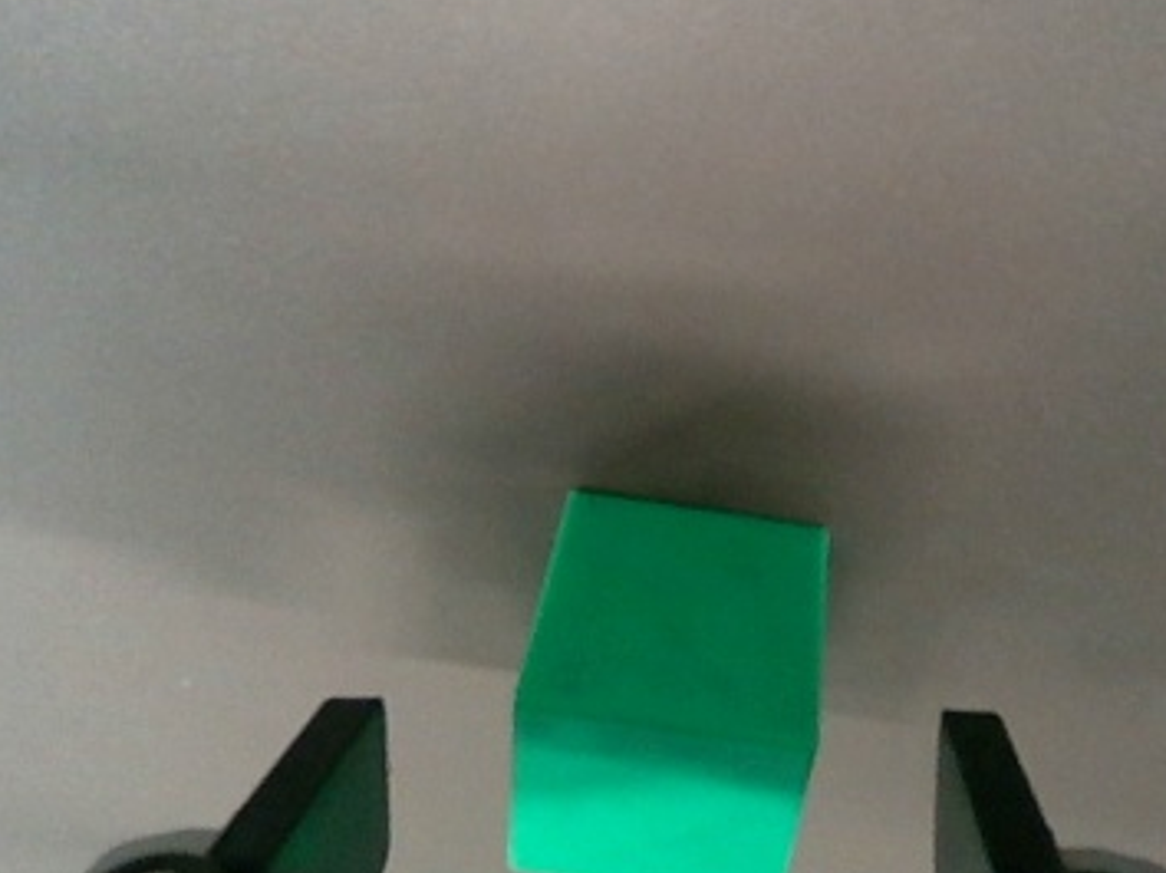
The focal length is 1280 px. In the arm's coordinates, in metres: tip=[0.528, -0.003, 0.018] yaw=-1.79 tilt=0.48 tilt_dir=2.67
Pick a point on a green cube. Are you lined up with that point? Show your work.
Green cube: pixel (670, 686)
Spot straight below the gripper: (655, 812)
Offset right in the picture ≈ 0.004 m
Offset up in the picture ≈ 0.028 m
Picture right, in the arm's axes = (cos(yaw), sin(yaw)) = (cos(-1.79), sin(-1.79)) = (-0.217, -0.976)
Picture up, in the arm's axes = (-sin(yaw), cos(yaw)) = (0.976, -0.217)
Move = offset right × picture right + offset up × picture up = 0.004 × (-0.217, -0.976) + 0.028 × (0.976, -0.217) = (0.026, -0.010) m
Goal = tip + move = (0.528, -0.003) + (0.026, -0.010) = (0.554, -0.013) m
Length of the move = √(0.026² + (-0.010)²) = 0.028 m
Lined up (within 0.02 m)? 0.028 ≥ 0.02, so no
